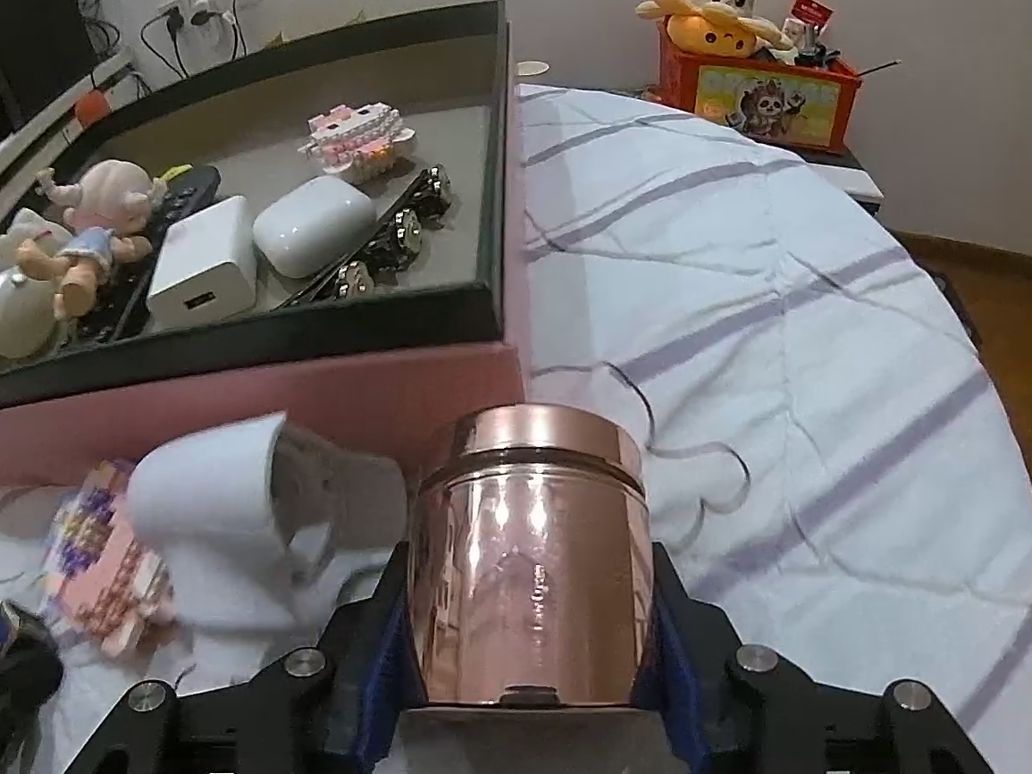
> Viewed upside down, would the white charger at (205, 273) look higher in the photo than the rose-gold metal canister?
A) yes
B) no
B)
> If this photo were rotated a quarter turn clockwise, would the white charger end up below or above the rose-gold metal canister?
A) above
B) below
A)
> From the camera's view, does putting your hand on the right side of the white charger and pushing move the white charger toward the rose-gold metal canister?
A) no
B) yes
A)
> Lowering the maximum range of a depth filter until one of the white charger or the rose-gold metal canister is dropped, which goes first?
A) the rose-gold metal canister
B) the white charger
B)
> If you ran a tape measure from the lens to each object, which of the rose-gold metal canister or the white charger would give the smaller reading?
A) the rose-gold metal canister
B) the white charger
A)
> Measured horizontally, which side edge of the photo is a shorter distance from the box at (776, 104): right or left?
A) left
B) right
B)
